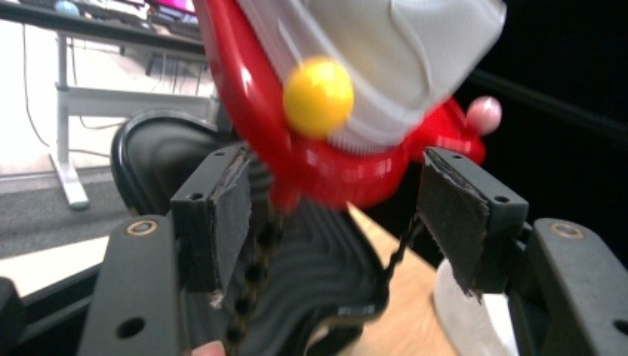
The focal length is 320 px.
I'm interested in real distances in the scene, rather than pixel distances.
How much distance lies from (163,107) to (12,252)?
956 mm

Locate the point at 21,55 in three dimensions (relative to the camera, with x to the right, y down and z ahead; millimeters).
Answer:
(-1468, -615, 1604)

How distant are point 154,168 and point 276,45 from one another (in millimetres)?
222

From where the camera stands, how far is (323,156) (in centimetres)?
15.8

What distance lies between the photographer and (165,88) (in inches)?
75.08

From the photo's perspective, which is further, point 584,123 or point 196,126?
point 584,123

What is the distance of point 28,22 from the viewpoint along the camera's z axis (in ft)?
2.524

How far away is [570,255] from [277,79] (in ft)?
0.467

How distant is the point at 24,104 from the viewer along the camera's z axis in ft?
5.329

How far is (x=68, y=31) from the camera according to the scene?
32.53 inches

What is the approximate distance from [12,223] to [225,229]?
1582 mm

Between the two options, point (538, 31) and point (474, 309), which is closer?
point (474, 309)

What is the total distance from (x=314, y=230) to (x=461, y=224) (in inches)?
12.98

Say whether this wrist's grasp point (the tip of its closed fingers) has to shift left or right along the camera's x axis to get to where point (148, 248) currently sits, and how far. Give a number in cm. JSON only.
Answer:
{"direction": "left", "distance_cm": 3.9}

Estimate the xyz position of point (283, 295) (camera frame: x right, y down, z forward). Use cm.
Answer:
(-3.1, 12.1, 33.1)

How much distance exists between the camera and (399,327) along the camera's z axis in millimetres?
517

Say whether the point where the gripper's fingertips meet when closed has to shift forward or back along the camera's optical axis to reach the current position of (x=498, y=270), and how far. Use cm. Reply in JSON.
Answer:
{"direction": "back", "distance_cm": 2.6}

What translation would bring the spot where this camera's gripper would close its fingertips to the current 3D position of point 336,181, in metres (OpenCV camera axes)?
(0.007, 0.006, 0.054)

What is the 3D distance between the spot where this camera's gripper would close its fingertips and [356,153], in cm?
7.1

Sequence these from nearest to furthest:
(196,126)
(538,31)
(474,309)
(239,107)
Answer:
(239,107) → (196,126) → (474,309) → (538,31)

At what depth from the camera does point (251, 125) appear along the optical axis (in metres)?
0.155

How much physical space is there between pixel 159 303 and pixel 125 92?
1.855 m

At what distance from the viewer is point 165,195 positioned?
0.316m

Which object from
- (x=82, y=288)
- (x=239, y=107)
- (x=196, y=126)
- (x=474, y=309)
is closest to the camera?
(x=82, y=288)

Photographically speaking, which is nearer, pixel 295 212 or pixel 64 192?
pixel 295 212

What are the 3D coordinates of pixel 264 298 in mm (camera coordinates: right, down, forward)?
(-49, 119, 318)

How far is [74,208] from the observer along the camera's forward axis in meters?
1.342
